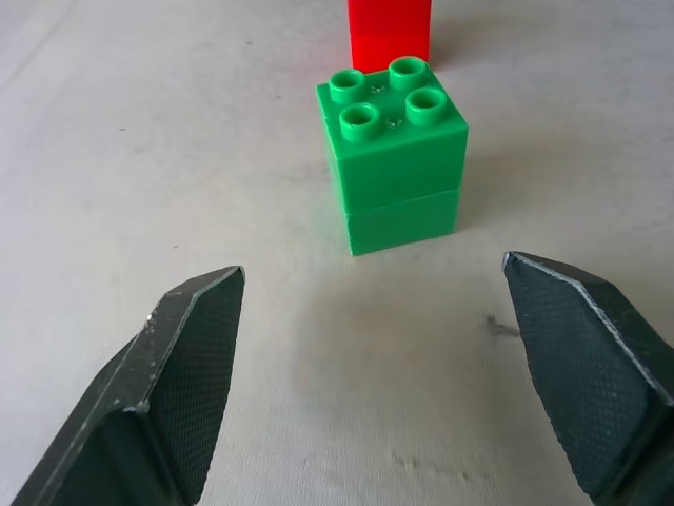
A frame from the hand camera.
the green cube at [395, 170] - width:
34mm.
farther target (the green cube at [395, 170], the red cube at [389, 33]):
The red cube.
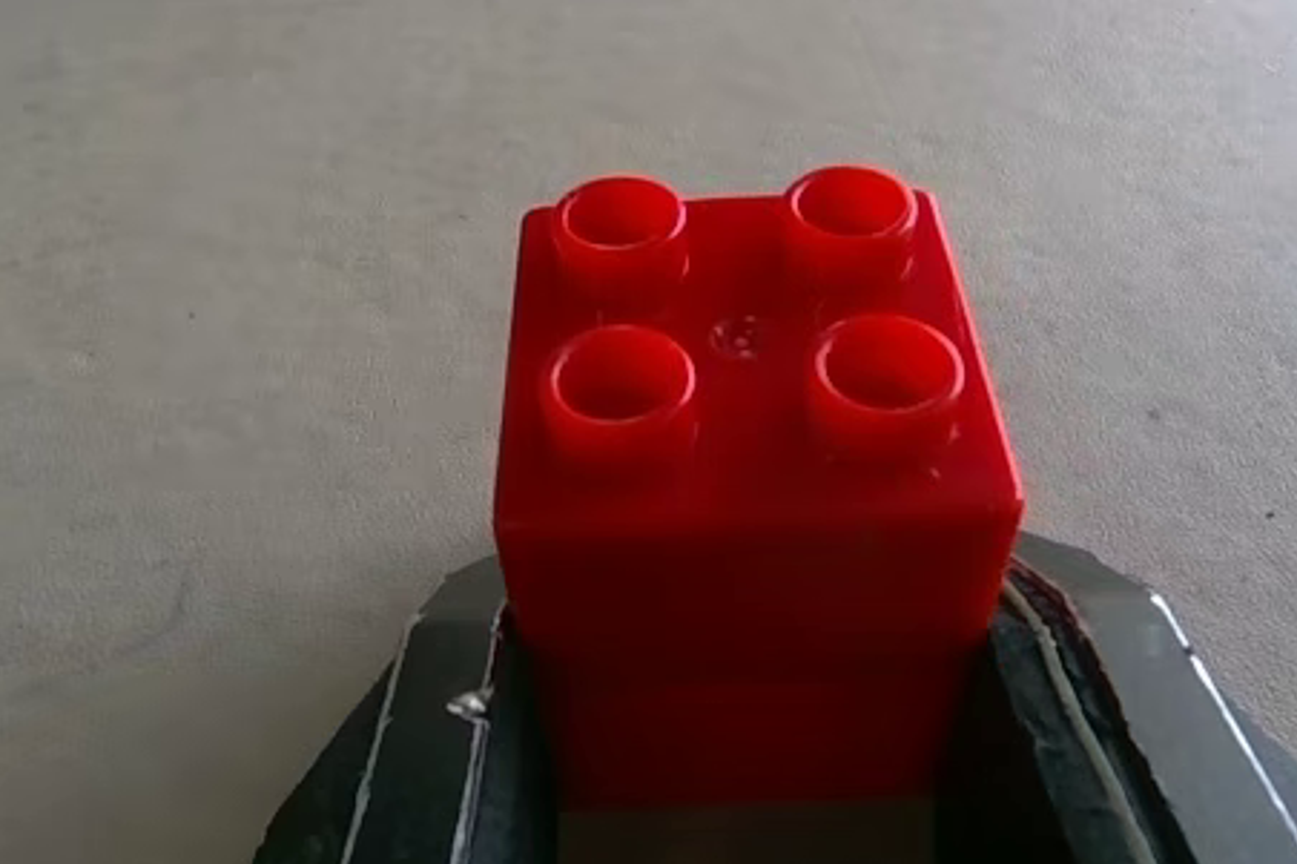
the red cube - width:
31mm.
